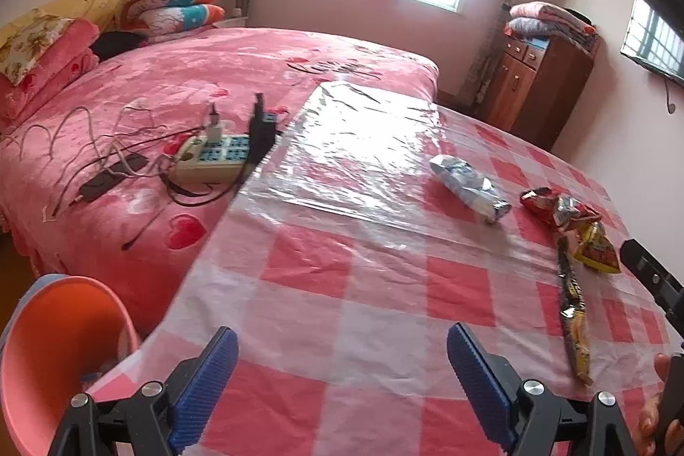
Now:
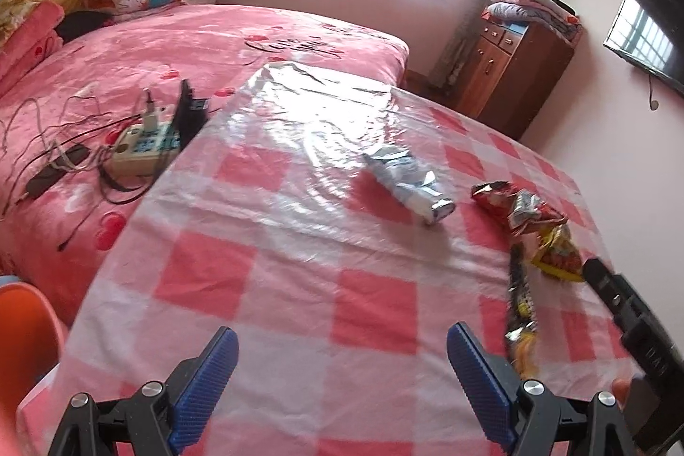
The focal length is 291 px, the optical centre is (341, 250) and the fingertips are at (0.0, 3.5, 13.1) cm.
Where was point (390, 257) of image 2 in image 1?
[465, 248]
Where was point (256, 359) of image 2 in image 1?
[367, 330]
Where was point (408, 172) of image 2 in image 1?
[470, 179]
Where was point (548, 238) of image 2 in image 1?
[586, 235]
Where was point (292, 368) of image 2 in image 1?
[398, 338]
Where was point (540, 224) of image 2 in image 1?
[579, 221]
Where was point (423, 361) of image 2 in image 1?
[501, 332]
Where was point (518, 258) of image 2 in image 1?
[564, 250]
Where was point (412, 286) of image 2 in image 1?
[484, 272]
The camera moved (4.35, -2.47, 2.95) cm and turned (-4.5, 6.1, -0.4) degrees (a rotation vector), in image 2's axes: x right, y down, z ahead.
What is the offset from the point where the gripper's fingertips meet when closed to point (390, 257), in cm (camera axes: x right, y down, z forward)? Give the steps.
Same point in image 1: (465, 248)
Lens distortion: too large to triangulate
Depth by eye ≈ 21.3 cm
Right of the camera = (x - centre x) · depth / focal length = (390 - 341) · 21.3 / 291 = 3.6 cm
Down from the camera = (y - centre y) · depth / focal length = (257 - 250) · 21.3 / 291 = 0.5 cm
Offset = (right, down, depth) - fingertips = (3.6, 0.5, 21.3) - (0.0, 3.5, 13.1) = (3.6, -3.0, 8.2) cm
Would closing now pinch that exact spot? no
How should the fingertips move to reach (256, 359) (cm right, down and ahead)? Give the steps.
Same point in image 1: (367, 330)
Lens distortion: too large to triangulate
Depth by eye ≈ 14.8 cm
Right of the camera ≈ -4.7 cm
Down from the camera ≈ 6.0 cm
Offset = (right, down, depth) - fingertips = (-4.7, 6.0, 14.8) - (0.0, 3.5, 13.1) = (-4.7, 2.5, 1.7) cm
Would closing now pinch that exact spot? no
